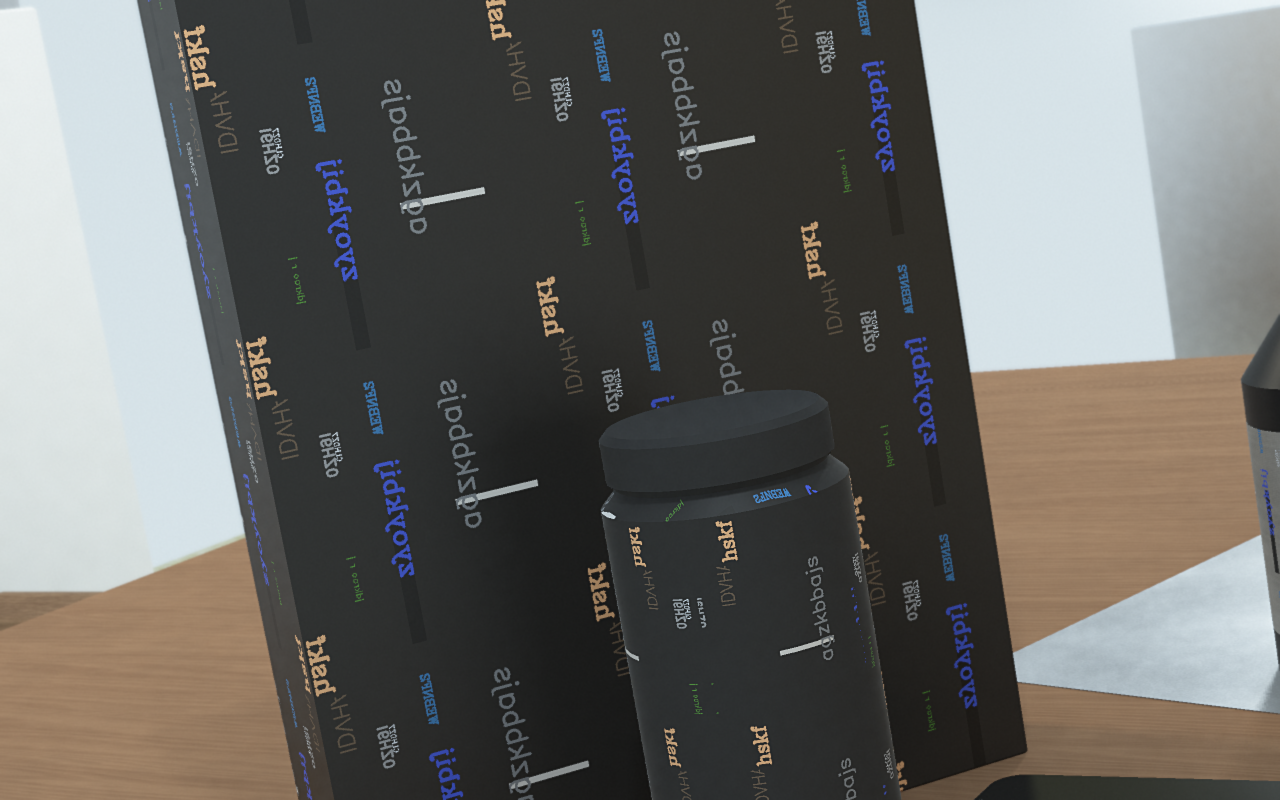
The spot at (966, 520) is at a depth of 0.694 m.
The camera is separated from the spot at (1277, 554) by 0.724 m.
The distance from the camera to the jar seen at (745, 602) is 0.554 m.
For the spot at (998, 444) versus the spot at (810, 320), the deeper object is the spot at (998, 444).
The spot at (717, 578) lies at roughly 0.554 m from the camera.
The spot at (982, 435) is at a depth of 1.233 m.
